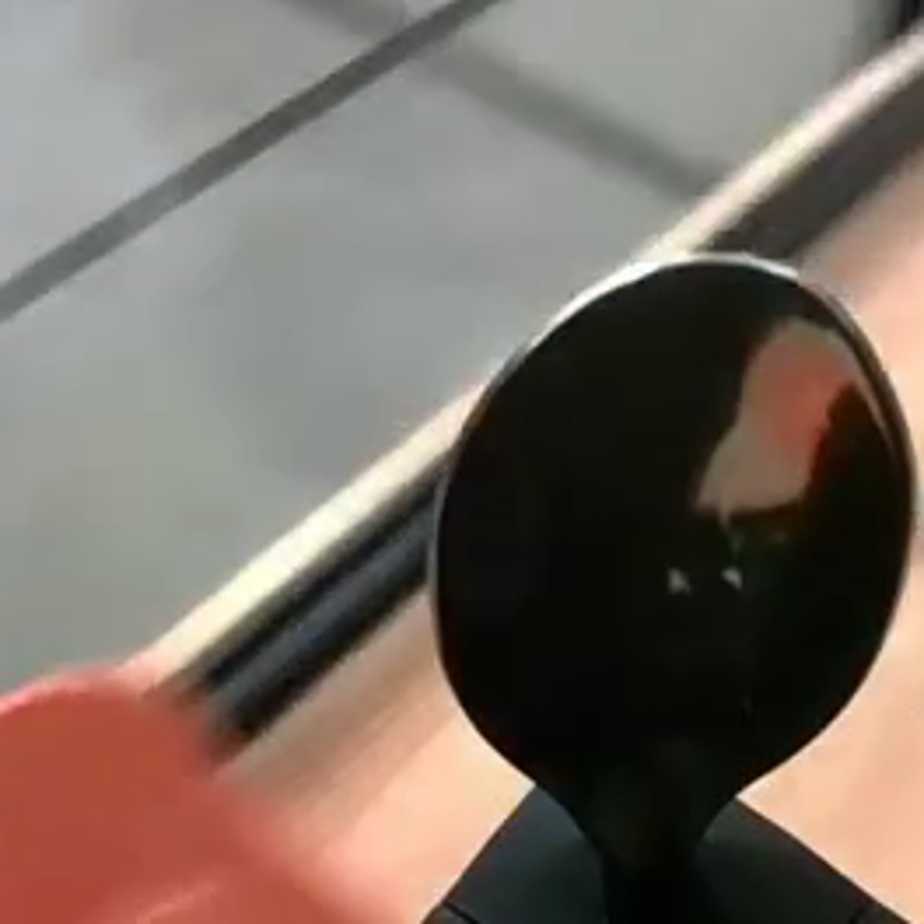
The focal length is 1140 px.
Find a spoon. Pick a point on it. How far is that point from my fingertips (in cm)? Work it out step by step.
Where the fingertips would meet: pixel (631, 817), depth ~ 11.0 cm
Spoon: pixel (677, 498), depth ~ 7.9 cm
Forward = object depth - fingertip depth = 7.9 - 11.0 = -3.1 cm
Right of the fingertips ~ 0.0 cm
Down from the fingertips ~ -2.7 cm
Straight-line distance = sqrt(forward**2 + right**2 + down**2) = sqrt((-3.1)**2 + 0.0**2 + (-2.7)**2) = 4.1 cm
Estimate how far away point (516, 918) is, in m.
0.072
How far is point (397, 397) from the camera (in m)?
1.623
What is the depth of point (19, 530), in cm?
152.0
